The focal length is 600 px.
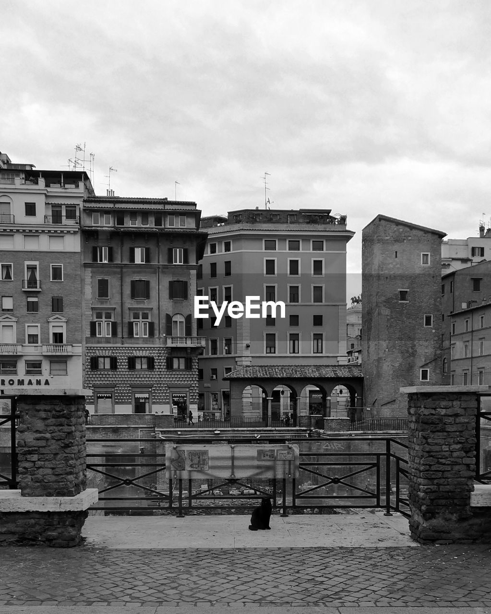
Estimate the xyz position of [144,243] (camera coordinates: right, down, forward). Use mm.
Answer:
(-8393, -5256, 49969)

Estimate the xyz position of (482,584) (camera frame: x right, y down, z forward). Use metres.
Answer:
(2.32, 2.71, 5.88)

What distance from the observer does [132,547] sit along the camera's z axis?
283 inches

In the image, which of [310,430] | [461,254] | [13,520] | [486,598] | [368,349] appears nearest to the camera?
[486,598]

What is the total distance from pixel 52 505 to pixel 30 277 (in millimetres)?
42505

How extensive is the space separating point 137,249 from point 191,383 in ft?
39.4

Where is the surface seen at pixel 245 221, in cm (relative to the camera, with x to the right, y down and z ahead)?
(4, -798, 5622)

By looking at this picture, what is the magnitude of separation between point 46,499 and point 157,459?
82.7 ft

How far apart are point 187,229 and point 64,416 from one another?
43740 mm

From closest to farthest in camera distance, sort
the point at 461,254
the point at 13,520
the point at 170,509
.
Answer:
the point at 13,520, the point at 170,509, the point at 461,254

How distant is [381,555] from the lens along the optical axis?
6.86 m

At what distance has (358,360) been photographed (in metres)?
71.3

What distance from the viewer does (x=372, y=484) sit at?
29828 mm

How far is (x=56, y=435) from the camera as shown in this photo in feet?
23.7

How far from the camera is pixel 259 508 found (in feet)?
25.9

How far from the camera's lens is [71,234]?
47.5 metres

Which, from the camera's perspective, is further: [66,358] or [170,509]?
[66,358]

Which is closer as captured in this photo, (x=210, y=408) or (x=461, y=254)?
(x=210, y=408)

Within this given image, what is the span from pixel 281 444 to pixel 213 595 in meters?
3.52

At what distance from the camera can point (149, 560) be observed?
666 cm

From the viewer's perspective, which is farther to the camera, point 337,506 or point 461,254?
point 461,254

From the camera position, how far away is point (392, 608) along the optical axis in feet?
17.4

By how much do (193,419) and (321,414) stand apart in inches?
473
